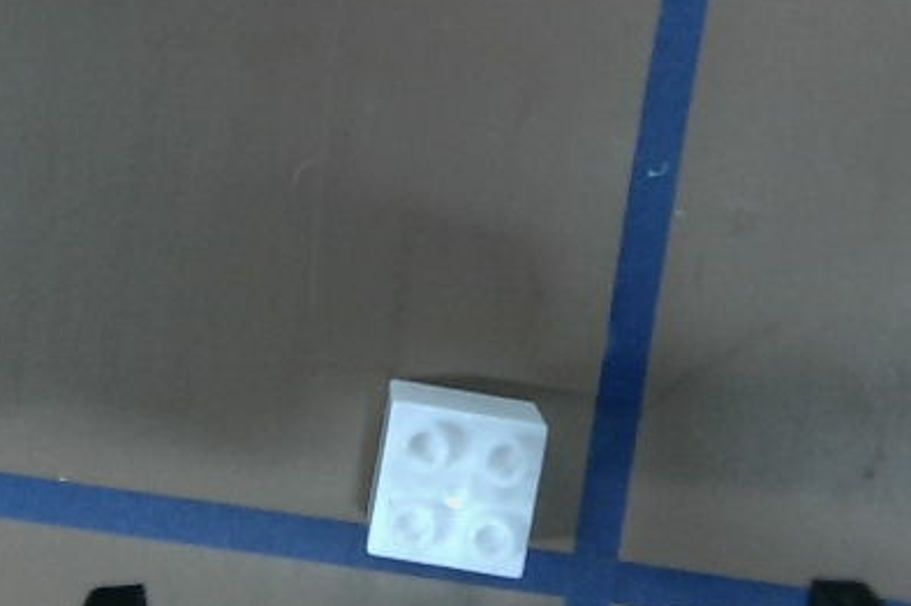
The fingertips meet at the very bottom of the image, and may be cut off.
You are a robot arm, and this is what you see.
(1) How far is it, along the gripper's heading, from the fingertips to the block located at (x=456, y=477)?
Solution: Looks like 5.6 centimetres.
